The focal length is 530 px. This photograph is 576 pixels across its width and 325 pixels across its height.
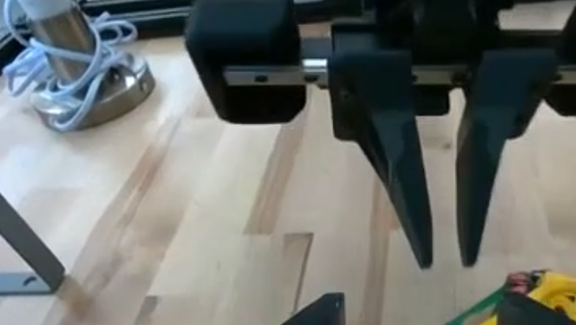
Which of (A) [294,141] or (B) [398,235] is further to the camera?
(A) [294,141]

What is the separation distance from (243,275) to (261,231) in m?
0.03

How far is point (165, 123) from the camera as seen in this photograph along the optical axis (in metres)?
0.44

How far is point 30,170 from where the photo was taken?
43.4 centimetres

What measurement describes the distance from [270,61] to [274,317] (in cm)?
12.8

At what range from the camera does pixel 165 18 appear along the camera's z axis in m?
0.57

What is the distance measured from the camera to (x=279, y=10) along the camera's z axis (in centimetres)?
20.3

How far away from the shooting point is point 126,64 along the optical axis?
1.615 feet

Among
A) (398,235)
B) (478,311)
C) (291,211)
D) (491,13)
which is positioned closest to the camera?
(491,13)

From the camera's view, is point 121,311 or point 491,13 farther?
point 121,311

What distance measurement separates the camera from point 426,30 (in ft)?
0.66

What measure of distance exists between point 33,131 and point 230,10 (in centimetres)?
33.6

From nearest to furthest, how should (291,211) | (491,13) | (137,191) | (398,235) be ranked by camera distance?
1. (491,13)
2. (398,235)
3. (291,211)
4. (137,191)

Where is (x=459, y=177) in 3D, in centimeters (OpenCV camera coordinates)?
(6.8, 0.6, 20.4)

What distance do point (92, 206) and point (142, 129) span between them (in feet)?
0.29

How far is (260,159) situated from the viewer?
1.229 feet

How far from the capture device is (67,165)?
1.397ft

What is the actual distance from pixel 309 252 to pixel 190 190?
0.11m

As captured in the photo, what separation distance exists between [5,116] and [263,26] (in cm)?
39.4

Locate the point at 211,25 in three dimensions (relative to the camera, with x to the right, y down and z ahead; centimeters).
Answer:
(-2.6, -4.8, 20.2)

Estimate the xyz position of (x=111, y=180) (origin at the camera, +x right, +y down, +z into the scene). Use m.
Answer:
(-0.121, 0.014, 0.397)

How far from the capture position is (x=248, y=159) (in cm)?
37.8

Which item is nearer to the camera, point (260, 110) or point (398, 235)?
point (260, 110)
